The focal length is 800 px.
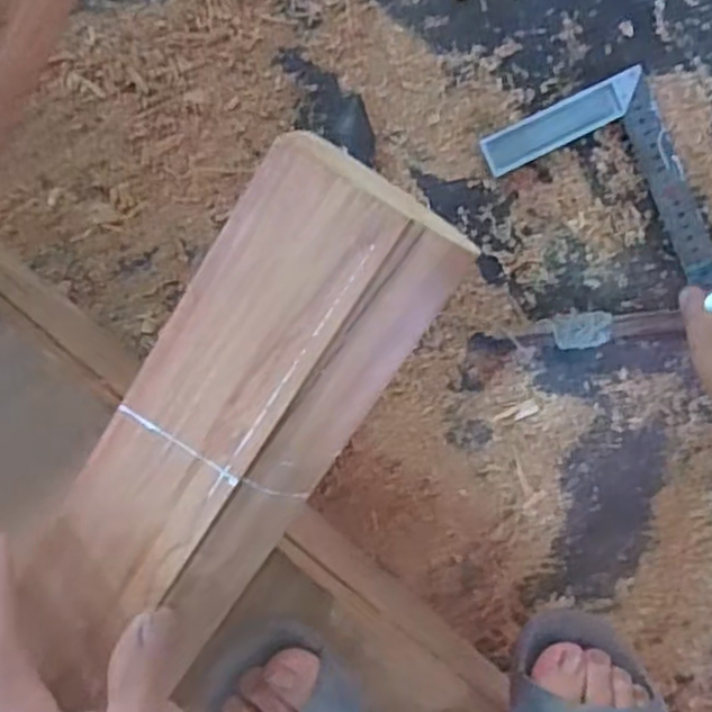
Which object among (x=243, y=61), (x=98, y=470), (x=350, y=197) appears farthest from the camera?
(x=243, y=61)

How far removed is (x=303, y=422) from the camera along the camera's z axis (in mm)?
355

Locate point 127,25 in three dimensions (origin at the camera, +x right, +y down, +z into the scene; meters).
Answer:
(-0.173, -0.250, 0.596)

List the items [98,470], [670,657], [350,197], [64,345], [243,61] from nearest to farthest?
[350,197] < [98,470] < [64,345] < [243,61] < [670,657]

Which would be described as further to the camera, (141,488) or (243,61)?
(243,61)

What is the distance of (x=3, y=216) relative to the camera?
0.616m

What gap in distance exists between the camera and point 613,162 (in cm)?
62.8

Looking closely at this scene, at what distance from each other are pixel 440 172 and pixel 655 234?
17.9cm

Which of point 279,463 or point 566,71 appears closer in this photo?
point 279,463

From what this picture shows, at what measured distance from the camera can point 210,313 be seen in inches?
13.15

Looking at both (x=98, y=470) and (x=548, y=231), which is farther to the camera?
(x=548, y=231)

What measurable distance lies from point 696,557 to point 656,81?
38.9 cm

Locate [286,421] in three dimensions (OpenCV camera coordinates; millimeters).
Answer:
(-31, 29, 351)

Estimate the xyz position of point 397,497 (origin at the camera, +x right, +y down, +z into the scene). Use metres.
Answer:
(0.034, 0.116, 0.658)

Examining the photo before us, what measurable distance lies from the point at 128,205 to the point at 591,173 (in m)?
0.365

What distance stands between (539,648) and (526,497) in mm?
173

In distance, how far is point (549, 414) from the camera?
2.151ft

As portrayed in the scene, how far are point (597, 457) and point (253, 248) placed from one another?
1.429 feet

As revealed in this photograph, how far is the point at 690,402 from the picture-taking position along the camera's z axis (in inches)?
26.05

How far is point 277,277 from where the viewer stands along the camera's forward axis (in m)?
0.326

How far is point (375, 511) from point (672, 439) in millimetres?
253

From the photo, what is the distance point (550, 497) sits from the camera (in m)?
0.666

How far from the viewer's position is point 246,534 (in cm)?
37.9
